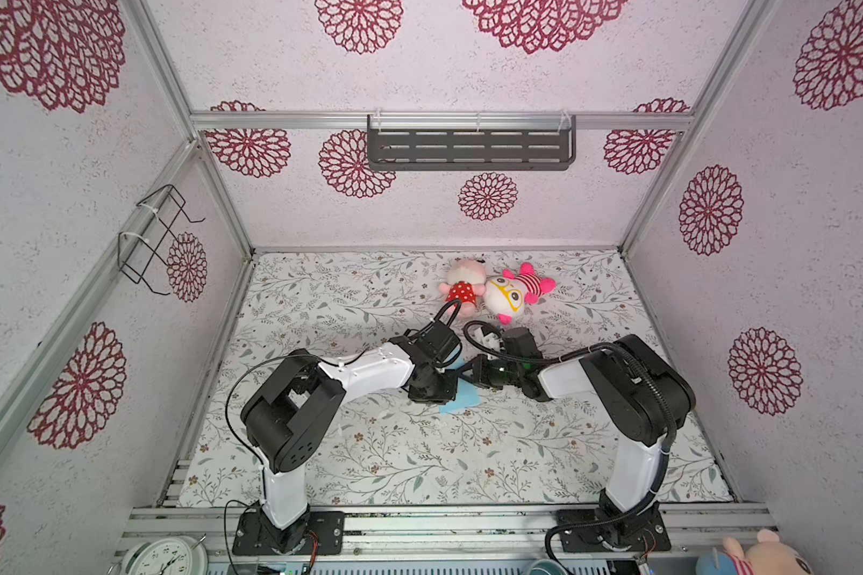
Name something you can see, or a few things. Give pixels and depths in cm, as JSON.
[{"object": "yellow face plush doll", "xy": [506, 295], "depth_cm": 102.3}]
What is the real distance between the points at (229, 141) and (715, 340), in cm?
126.1
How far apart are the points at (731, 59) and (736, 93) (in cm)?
7.2
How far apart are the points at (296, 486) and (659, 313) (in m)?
1.051
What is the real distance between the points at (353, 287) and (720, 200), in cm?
92.5
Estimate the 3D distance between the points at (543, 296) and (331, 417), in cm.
76.4
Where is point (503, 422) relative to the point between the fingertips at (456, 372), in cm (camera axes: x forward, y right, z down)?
-7.4, 9.7, 9.7
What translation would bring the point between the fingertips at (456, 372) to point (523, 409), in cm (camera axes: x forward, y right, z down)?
-5.4, 14.8, 7.4
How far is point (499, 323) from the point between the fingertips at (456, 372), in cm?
17.4
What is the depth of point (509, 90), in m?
0.916
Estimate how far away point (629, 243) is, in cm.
125.0
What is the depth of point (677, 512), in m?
0.791
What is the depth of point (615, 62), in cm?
87.0
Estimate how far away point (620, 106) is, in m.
0.947
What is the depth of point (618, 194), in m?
1.138
